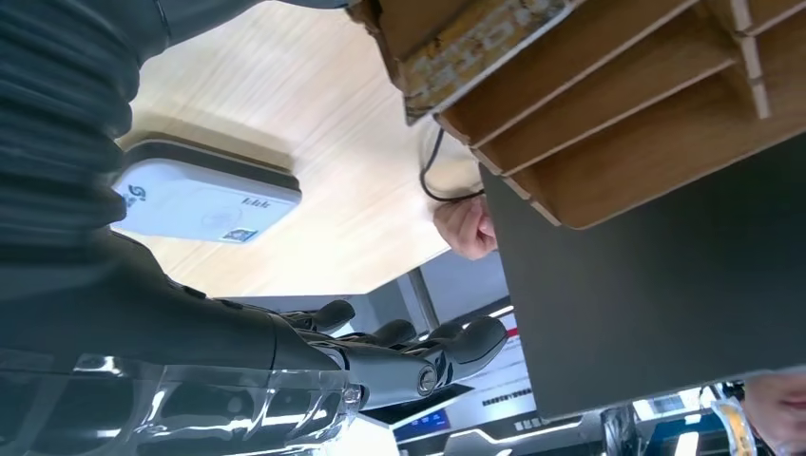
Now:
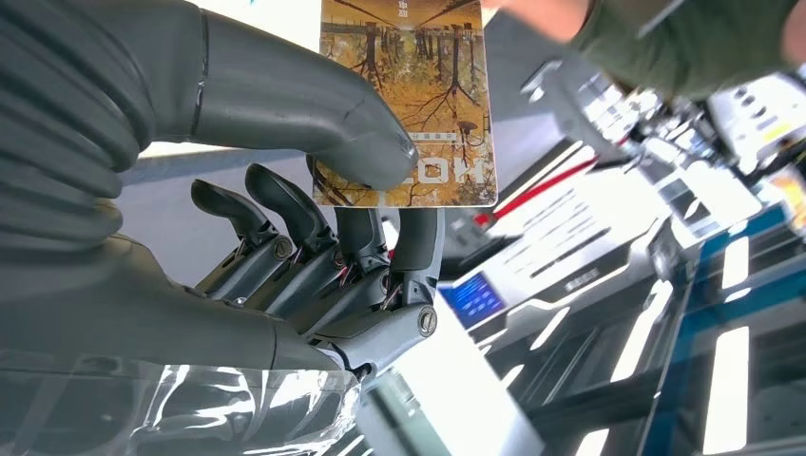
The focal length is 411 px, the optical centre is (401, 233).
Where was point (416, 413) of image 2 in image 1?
out of view
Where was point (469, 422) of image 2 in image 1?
out of view
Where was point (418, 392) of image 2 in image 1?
out of view
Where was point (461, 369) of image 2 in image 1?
out of view
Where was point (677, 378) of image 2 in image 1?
out of view
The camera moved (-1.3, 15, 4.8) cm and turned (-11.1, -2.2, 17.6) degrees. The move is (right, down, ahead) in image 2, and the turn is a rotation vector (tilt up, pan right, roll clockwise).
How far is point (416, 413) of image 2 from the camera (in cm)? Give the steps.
Match in image 1: out of view, so can't triangulate
Depth by eye ~ 333.5 cm
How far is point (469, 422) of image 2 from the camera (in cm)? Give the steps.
Match in image 1: out of view, so can't triangulate
Depth by eye ~ 342.7 cm
